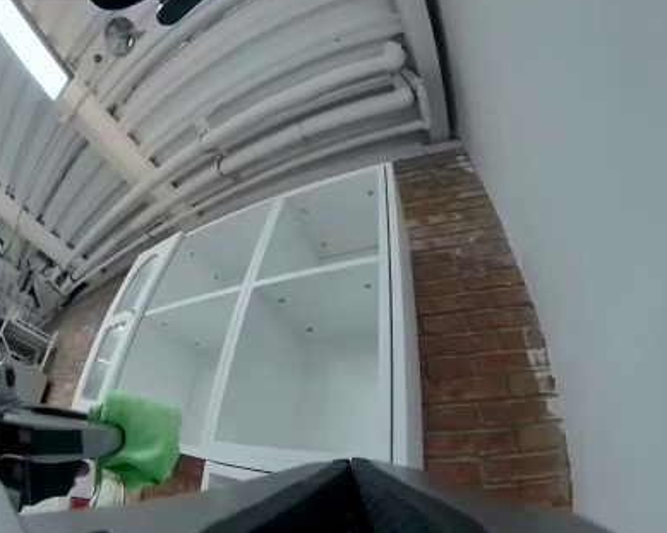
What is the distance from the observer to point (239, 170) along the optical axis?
140.7 centimetres

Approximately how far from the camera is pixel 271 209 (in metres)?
0.768

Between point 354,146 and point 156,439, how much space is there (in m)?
1.314

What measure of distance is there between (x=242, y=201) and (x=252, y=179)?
21.1 cm

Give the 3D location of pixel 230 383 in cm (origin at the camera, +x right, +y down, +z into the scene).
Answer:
(-17.5, 18.6, 38.7)

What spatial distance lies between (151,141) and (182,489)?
85.21 inches

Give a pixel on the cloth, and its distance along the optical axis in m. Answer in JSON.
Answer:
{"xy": [143, 436], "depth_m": 0.170}

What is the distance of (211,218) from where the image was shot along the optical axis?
1.718 meters

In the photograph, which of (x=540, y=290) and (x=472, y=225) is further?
(x=472, y=225)

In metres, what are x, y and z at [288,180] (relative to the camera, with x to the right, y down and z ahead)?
(-0.250, -0.488, 1.490)

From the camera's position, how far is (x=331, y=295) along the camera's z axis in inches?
20.00

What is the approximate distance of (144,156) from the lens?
1.767 m

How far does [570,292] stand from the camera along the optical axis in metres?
0.377

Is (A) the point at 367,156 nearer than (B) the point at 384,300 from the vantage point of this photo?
No

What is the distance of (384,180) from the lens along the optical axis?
591 millimetres

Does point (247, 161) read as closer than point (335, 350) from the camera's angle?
No

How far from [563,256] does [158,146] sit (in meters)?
2.337

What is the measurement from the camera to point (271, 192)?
1554mm
